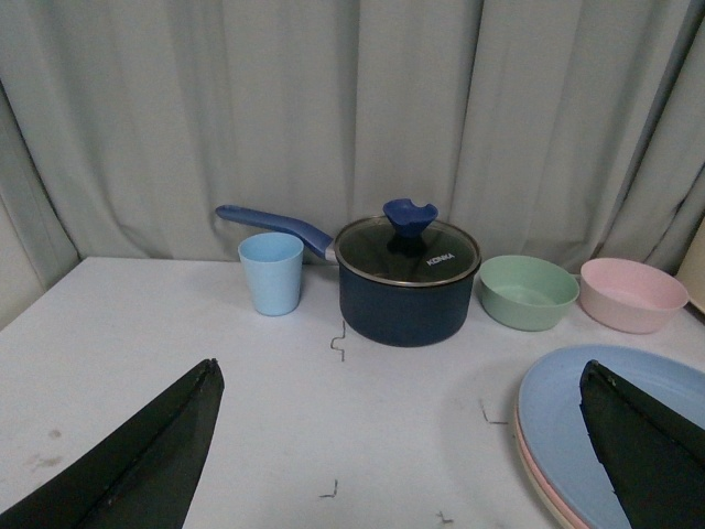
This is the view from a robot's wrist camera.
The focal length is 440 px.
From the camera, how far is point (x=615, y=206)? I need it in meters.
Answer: ~0.569 meters
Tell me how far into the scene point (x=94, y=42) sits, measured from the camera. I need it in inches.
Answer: ~18.8 inches
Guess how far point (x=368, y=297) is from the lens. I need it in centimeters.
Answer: ~47.8 centimeters
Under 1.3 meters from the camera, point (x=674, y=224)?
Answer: Yes
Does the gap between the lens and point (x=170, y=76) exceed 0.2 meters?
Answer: Yes
